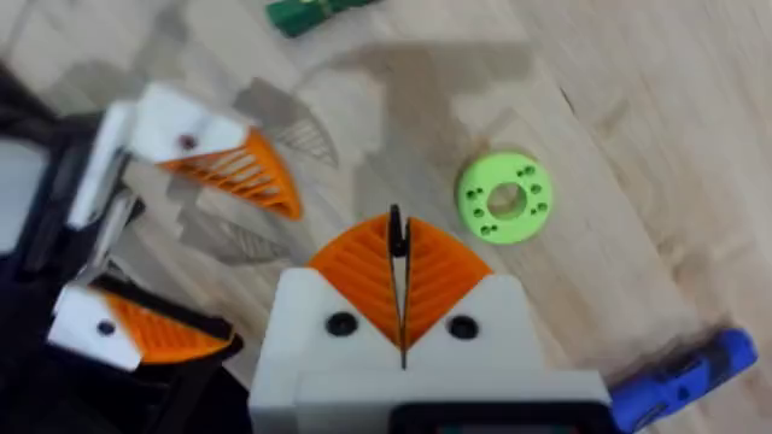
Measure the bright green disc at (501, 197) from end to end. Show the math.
Actual size: about 8.8 cm
Opposite edges: (457, 197), (551, 197)
Size in pixels = 551 - 457 = 94 px
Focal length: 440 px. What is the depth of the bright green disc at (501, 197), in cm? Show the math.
Depth = focal length * actual size / size in pixels = 440 * 8.8 / 94 = 41.2 cm
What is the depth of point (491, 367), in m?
0.115
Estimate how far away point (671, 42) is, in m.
0.395
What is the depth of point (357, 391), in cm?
10.1
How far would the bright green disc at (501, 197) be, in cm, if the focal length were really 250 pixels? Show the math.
Depth = focal length * actual size / size in pixels = 250 * 8.8 / 94 = 23.4 cm
